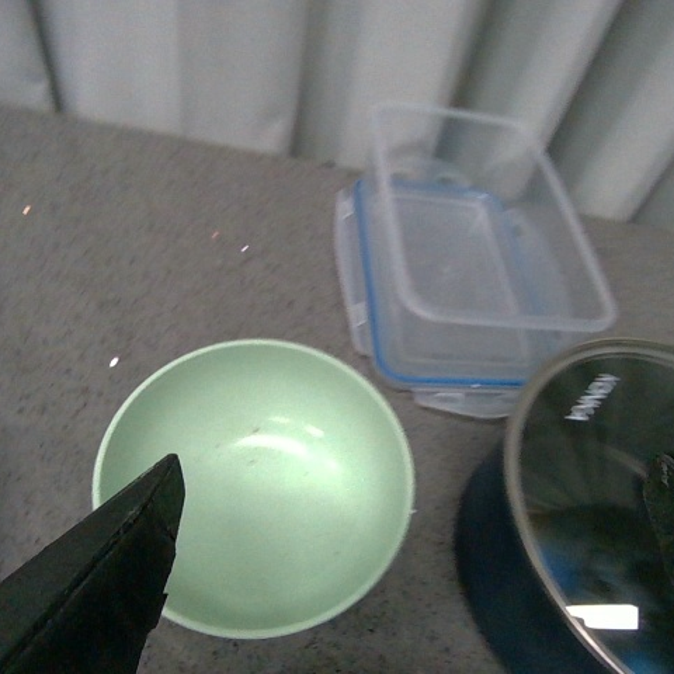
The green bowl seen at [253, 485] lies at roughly 28.4 centimeters from the camera.
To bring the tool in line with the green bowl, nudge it left.
